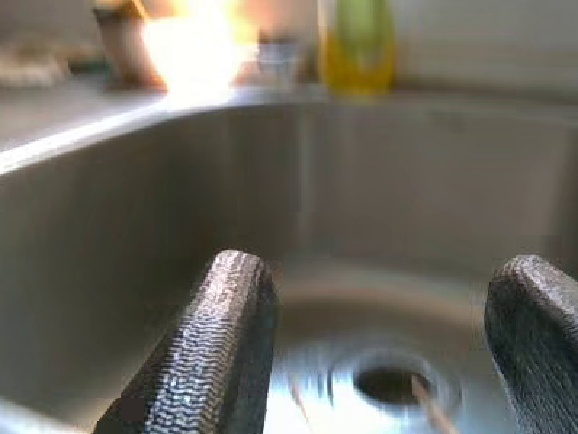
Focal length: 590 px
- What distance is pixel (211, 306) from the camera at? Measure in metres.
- That's 0.077 m.
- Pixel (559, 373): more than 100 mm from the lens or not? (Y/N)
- N.
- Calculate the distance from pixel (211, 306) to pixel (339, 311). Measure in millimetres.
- Roughly 511 mm.
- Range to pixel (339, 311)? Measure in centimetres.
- Close to 57.8 cm.
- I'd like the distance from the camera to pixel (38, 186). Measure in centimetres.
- The camera is 39.7 cm from pixel (38, 186).
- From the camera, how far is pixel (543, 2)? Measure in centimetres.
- I'd estimate 50.6 cm.
